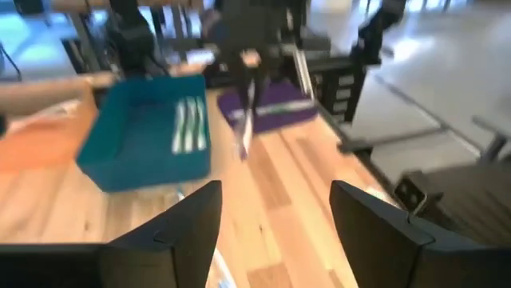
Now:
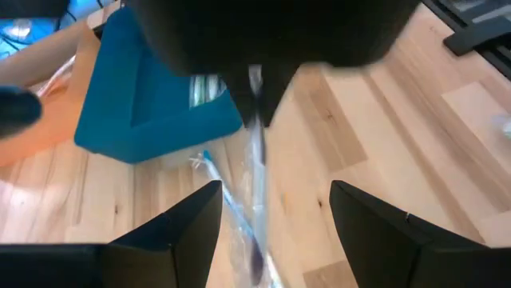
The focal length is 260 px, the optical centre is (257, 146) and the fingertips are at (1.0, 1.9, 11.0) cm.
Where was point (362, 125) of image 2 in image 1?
[290, 183]
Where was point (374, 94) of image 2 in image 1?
[297, 166]
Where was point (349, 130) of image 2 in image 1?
[281, 186]
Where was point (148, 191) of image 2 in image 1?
[121, 214]
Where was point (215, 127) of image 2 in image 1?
[188, 171]
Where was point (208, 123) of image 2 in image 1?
[187, 166]
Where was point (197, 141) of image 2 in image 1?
[172, 180]
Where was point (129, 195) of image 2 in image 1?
[101, 217]
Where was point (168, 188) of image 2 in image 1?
[141, 213]
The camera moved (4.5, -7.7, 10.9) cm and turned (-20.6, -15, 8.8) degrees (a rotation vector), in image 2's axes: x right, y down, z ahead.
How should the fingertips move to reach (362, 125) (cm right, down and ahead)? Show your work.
In image 1: (290, 183)
Lens distortion: small
Without the rotation = (290, 183) rotated by (20.6, 15, -8.8) degrees = (363, 76)
Disparity in y = 76 - 125 = -49 px
Pixels from centre = 76 - 146 = -70 px
Depth = (focal length * move down - pixels from centre * move ahead) / disparity = (260 * (-7.7) - (-70) * 10.9) / (-49) = (-2002 - (-763)) / (-49) = -1239 / (-49) = 25.3 cm
Right of the camera: about 10.4 cm
Down from the camera: about -2.1 cm
Offset = (right, down, depth) - fingertips = (10.4, -2.1, 25.3) - (1.0, 1.9, 11.0) = (9.4, -4.0, 14.3) cm
Between the fingers? no
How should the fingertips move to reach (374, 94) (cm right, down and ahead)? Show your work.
In image 1: (297, 166)
Lens distortion: small
Without the rotation = (297, 166) rotated by (20.6, 15, -8.8) degrees = (371, 55)
Disparity in y = 55 - 94 = -39 px
Pixels from centre = 55 - 146 = -91 px
Depth = (focal length * move down - pixels from centre * move ahead) / disparity = (260 * (-7.7) - (-91) * 10.9) / (-39) = (-2002 - (-991.9)) / (-39) = -1010.1 / (-39) = 25.9 cm
Right of the camera: about 11.8 cm
Down from the camera: about -5.3 cm
Offset = (right, down, depth) - fingertips = (11.8, -5.3, 25.9) - (1.0, 1.9, 11.0) = (10.8, -7.2, 14.9) cm
Between the fingers? no
